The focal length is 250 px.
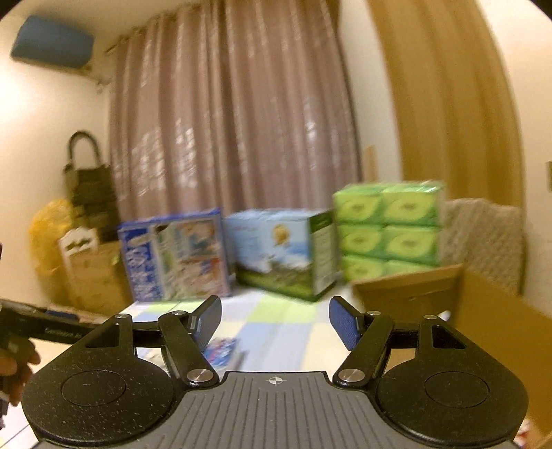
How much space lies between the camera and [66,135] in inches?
55.45

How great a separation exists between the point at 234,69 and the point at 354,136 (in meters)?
0.90

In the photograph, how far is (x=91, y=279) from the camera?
1.13 m

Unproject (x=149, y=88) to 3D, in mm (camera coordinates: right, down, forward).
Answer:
(-958, -1150, 1562)

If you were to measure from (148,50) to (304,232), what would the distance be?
207.8 cm

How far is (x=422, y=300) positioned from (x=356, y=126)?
1.27 m

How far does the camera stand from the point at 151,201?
1764mm

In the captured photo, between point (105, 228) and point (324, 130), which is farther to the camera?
point (105, 228)

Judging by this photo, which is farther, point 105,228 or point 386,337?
point 105,228

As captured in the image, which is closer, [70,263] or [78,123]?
[70,263]

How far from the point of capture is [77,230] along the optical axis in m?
1.29

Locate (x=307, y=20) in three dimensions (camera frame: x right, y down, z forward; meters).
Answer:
(0.217, -1.459, 1.257)

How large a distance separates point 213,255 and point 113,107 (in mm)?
2014

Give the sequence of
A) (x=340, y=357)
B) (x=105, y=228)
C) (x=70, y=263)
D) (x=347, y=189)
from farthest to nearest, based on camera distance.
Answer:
(x=105, y=228) > (x=70, y=263) > (x=347, y=189) > (x=340, y=357)

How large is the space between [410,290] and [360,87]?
107.7 centimetres

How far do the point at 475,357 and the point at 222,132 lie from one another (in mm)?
1641

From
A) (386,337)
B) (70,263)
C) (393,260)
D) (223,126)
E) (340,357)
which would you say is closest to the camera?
(386,337)

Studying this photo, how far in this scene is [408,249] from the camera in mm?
503

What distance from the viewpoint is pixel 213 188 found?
1631 millimetres

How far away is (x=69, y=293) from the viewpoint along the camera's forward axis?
1165mm

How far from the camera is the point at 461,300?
351 millimetres

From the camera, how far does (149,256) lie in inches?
24.16

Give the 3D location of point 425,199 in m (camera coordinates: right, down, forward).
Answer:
(0.302, -0.079, 0.451)
